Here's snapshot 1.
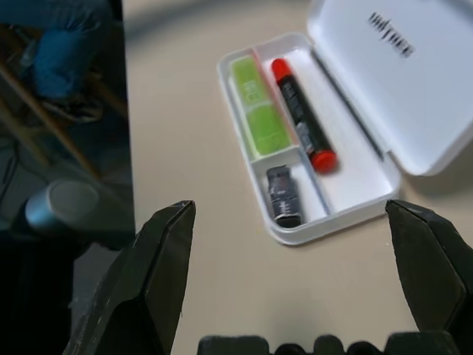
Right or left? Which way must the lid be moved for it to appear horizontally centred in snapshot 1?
left

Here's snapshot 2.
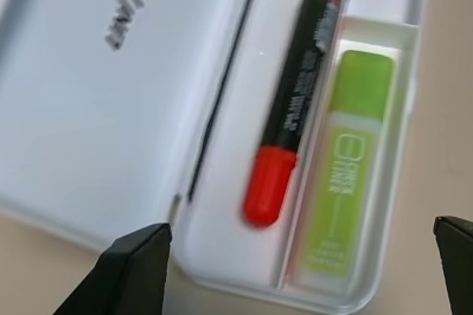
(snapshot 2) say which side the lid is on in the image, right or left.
left

